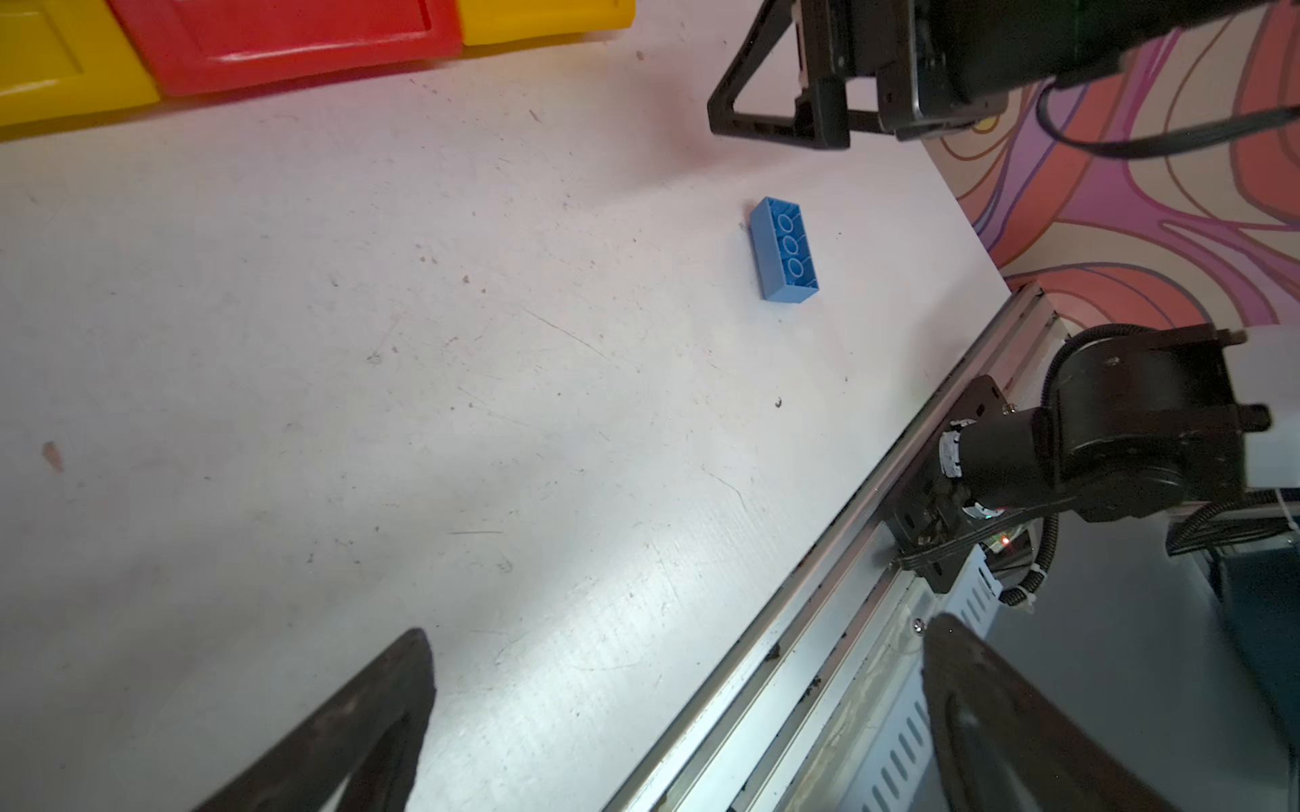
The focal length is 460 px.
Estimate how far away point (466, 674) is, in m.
0.182
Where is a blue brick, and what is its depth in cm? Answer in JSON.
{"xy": [778, 235], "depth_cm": 31.3}
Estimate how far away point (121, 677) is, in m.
0.142
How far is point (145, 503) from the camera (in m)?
0.155
